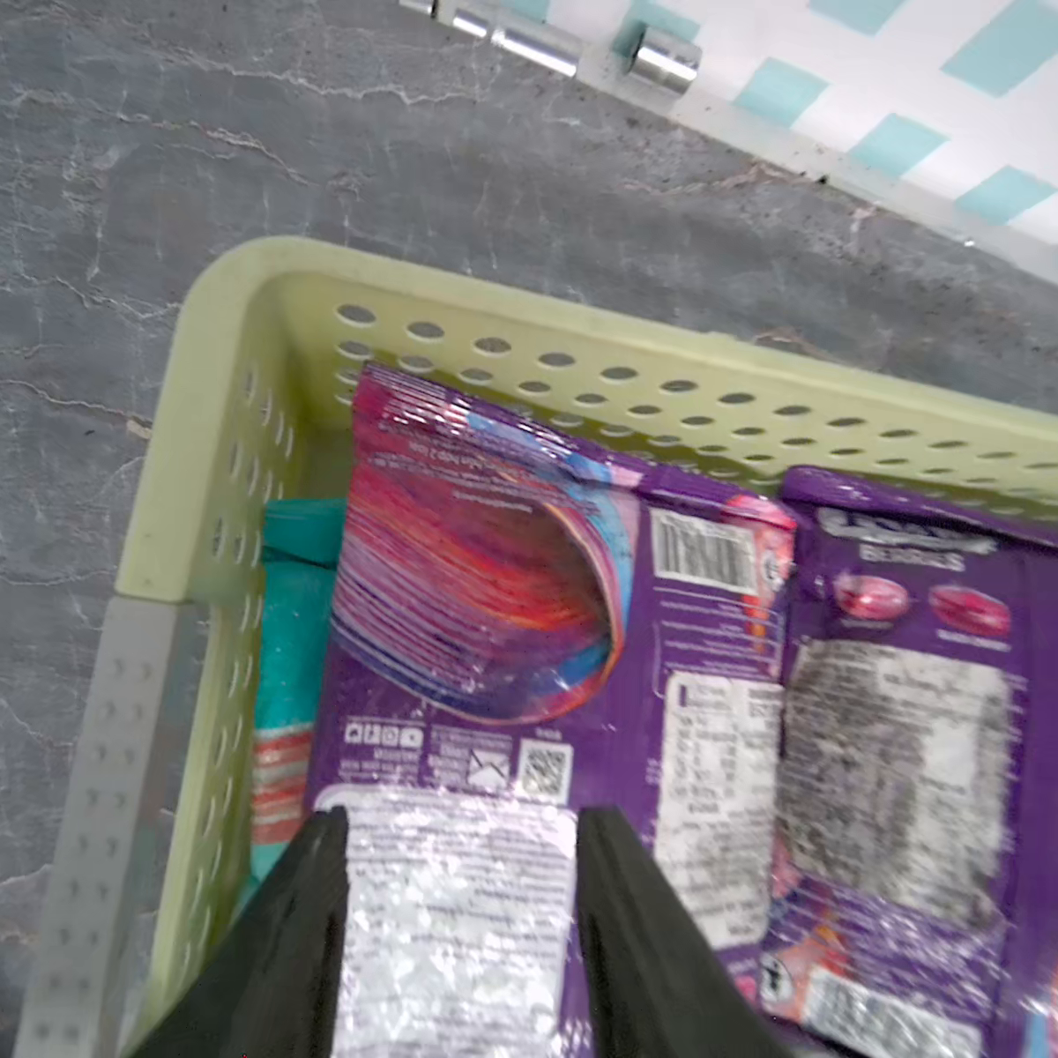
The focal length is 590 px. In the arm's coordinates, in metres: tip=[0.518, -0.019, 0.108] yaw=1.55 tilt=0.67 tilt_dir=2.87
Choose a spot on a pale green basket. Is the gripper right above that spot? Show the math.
Pale green basket: pixel (294, 310)
Going straight down, the gripper lands at: (422, 793)
Error right in the image: about -0.030 m
Error up in the image: about 0.093 m
Image right, in the arm's axes = (cos(yaw), sin(yaw)) = (cos(1.55), sin(1.55)) = (0.021, 1.000)
Image up, in the arm's axes = (-sin(yaw), cos(yaw)) = (-1.000, 0.021)
Move = error right * image right + error up * image up = -0.030 * (0.021, 1.000) + 0.093 * (-1.000, 0.021) = (-0.094, -0.028) m
New position = tip + move = (0.518, -0.019) + (-0.094, -0.028) = (0.424, -0.047) m
Distance to move = sqrt((-0.094)^2 + (-0.028)^2) = 0.098 m
Lined up (within 0.02 m)? 0.098 >= 0.02, so no
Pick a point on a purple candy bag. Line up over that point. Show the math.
Purple candy bag: pixel (506, 711)
Going straight down, the gripper lands at: (422, 793)
Error right in the image: about 0.018 m
Error up in the image: about 0.016 m
Image right, in the arm's axes = (cos(yaw), sin(yaw)) = (cos(1.55), sin(1.55)) = (0.021, 1.000)
Image up, in the arm's axes = (-sin(yaw), cos(yaw)) = (-1.000, 0.021)
Move = error right * image right + error up * image up = 0.018 * (0.021, 1.000) + 0.016 * (-1.000, 0.021) = (-0.016, 0.018) m
New position = tip + move = (0.518, -0.019) + (-0.016, 0.018) = (0.502, -0.001) m
Distance to move = sqrt((-0.016)^2 + 0.018^2) = 0.024 m
Lined up to begin with (within 0.02 m)? 0.024 >= 0.02, so no
